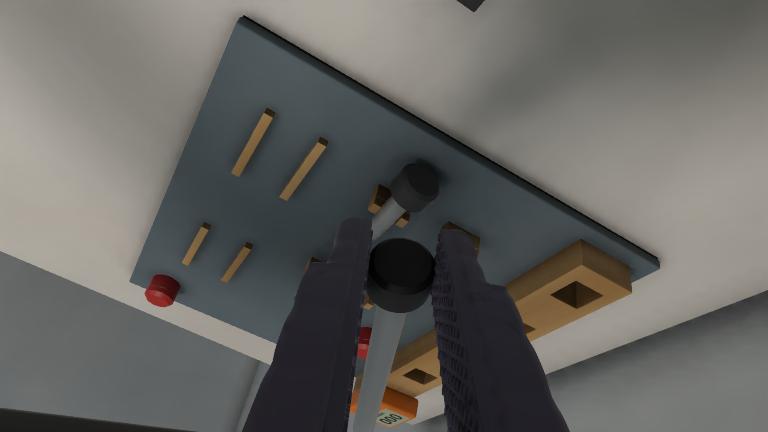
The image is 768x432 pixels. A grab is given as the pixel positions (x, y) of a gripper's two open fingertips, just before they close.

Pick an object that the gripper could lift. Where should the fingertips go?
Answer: [[376, 148], [452, 199]]

